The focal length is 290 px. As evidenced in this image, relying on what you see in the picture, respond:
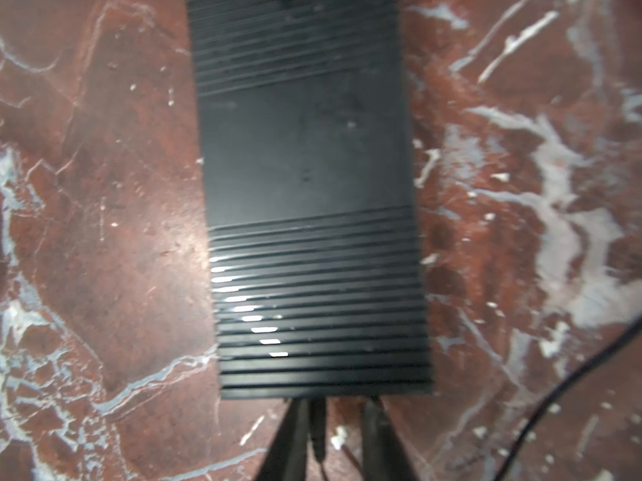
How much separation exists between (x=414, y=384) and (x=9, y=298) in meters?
0.181

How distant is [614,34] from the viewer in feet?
0.306

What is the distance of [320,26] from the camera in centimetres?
8.5

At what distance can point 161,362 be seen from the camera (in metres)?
0.127

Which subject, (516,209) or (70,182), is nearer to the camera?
(516,209)

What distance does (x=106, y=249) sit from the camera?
13.0 cm

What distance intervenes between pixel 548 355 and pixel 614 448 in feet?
0.119

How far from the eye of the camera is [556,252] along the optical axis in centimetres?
9.8

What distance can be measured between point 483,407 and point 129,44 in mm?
197

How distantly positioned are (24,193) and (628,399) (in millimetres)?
255

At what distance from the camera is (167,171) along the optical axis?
0.124 meters

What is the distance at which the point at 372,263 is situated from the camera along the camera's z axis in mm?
83

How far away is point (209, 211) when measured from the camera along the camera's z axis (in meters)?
0.092

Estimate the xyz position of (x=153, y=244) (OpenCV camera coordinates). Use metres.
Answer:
(-0.071, 0.001, 0.126)

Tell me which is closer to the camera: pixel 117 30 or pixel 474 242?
pixel 474 242

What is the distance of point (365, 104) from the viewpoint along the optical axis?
0.083 meters

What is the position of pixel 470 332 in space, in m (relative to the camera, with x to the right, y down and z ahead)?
(0.055, 0.032, 0.104)

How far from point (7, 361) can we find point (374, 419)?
0.565 ft

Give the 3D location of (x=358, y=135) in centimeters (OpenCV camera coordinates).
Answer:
(1.1, -2.9, 8.4)

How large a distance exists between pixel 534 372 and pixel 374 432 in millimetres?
67

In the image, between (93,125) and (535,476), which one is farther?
(93,125)
